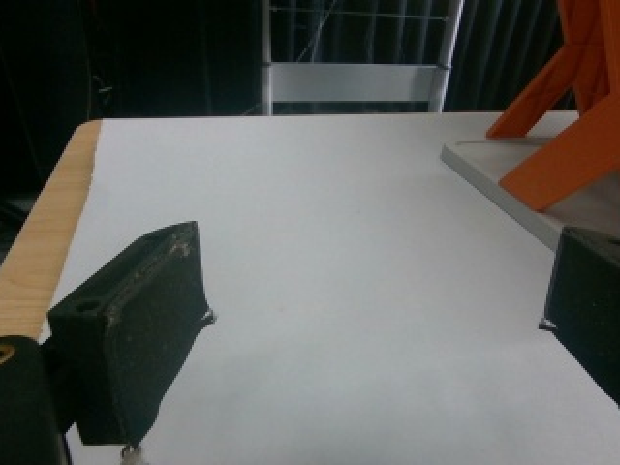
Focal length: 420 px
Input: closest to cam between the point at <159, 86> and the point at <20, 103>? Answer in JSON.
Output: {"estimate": "point at <20, 103>"}
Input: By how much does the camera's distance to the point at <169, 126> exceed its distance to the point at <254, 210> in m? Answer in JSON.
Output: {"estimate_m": 0.109}
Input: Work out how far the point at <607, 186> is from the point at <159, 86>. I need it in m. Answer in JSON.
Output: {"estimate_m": 1.758}
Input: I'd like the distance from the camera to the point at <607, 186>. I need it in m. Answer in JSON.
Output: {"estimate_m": 0.283}
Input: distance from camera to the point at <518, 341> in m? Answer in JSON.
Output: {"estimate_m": 0.171}
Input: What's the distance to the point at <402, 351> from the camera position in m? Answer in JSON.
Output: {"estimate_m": 0.166}
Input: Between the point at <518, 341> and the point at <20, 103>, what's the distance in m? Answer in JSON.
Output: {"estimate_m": 1.396}
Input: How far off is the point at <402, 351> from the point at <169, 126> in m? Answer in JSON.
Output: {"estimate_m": 0.285}
